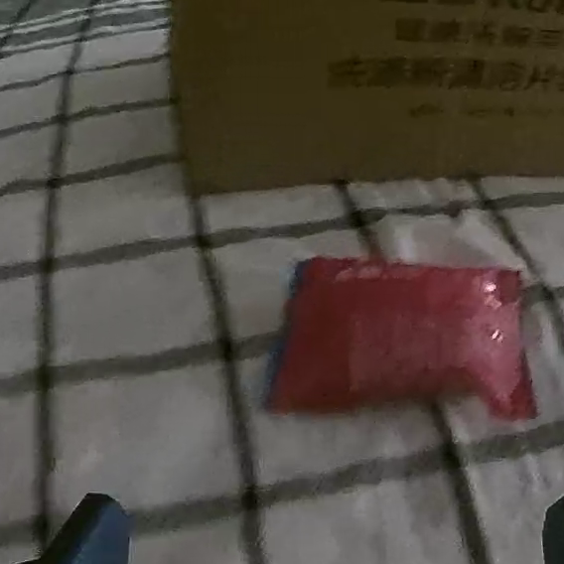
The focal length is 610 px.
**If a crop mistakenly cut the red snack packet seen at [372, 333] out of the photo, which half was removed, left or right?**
right

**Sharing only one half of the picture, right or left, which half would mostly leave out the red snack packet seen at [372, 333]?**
left

